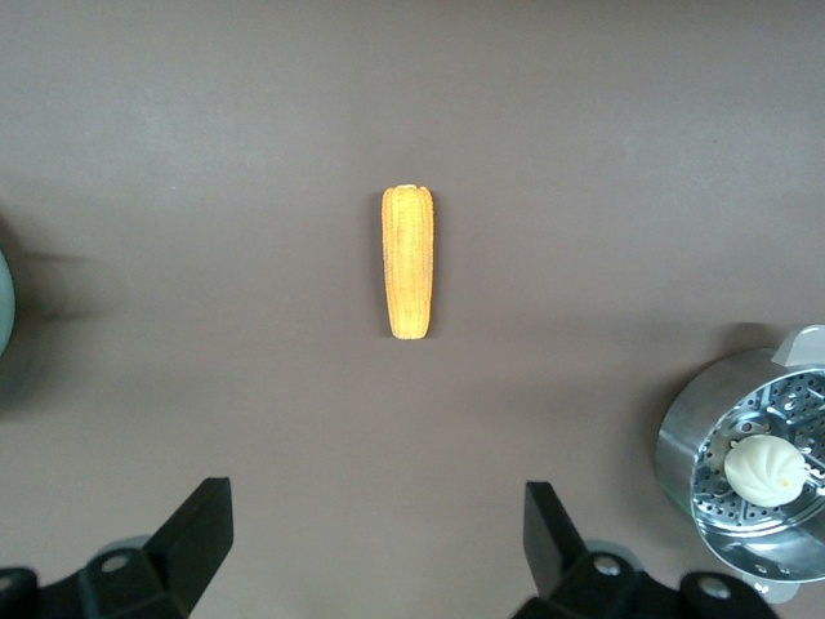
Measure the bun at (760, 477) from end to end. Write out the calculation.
Real size ≈ 7.9 cm
Opposite edges: (744, 498), (788, 442)
Size in pixels = √((788 - 744)² + (498 - 442)²) = 71 px
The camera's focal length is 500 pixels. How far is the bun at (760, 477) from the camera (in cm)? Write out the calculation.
Depth = focal length × real size / size in pixels = 500 × 7.9 / 71 = 55.6 cm
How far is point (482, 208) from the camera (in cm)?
52.3
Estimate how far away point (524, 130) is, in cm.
50.7
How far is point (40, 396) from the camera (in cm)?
56.1
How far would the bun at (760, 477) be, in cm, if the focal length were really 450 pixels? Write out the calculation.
Depth = focal length × real size / size in pixels = 450 × 7.9 / 71 = 50.1 cm
